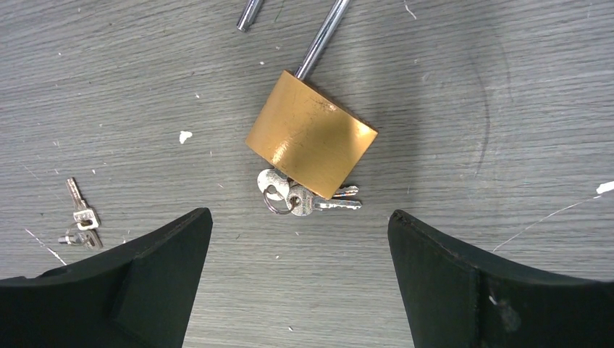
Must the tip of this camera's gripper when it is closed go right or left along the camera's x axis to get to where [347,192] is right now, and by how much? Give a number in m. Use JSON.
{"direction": "right", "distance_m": 0.028}

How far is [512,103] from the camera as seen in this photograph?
0.146 metres

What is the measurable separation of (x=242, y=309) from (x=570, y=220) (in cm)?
20.6

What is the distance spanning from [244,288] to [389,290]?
0.099 metres

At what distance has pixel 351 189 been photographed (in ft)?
0.582

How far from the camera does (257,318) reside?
227mm

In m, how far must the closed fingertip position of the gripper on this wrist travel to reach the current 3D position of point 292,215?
0.045

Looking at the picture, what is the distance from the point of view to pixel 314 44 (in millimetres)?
153

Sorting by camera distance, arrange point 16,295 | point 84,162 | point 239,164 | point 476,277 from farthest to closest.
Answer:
point 84,162
point 239,164
point 476,277
point 16,295

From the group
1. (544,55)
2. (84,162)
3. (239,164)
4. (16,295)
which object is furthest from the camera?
(84,162)

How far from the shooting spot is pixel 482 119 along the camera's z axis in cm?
15.2

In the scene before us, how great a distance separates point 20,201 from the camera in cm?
24.9

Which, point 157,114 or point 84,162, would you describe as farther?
point 84,162

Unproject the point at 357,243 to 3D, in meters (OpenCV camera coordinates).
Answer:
(0.033, 0.040, 0.189)

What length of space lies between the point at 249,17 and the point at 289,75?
0.040 m

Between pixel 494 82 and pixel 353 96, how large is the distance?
0.216 ft

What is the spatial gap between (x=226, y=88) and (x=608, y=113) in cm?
18.6

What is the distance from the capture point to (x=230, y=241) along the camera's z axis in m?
0.211

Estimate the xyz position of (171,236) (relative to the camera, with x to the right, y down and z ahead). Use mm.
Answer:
(-45, 20, 107)

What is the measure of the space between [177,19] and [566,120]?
20.3 cm

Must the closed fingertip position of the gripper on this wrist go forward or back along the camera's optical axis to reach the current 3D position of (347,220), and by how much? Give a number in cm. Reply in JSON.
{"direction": "forward", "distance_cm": 3.6}

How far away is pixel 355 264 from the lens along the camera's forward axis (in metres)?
0.194

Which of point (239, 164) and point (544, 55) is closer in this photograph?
point (544, 55)

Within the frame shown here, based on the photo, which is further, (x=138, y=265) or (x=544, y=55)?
(x=544, y=55)

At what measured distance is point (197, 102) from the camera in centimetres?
18.5

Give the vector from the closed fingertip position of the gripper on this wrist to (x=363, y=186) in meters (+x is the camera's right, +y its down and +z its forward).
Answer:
(0.037, -0.013, 0.027)

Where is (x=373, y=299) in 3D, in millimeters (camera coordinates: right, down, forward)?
(45, 77, 198)
